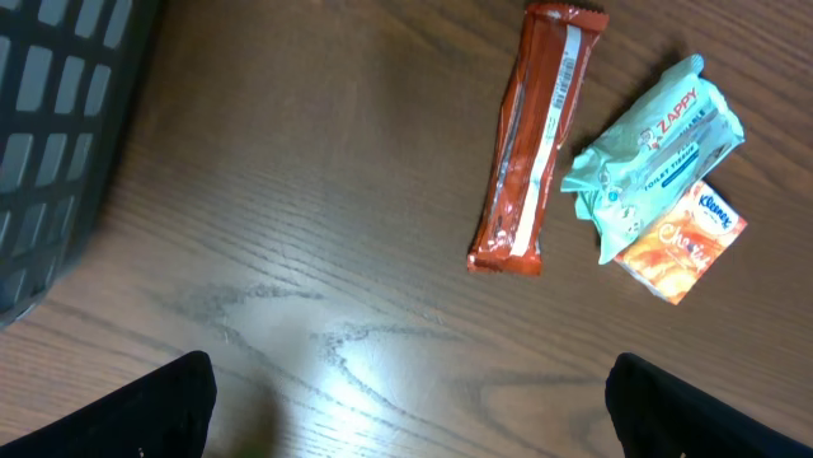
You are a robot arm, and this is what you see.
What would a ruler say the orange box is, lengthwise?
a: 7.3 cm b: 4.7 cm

a: 7.3 cm

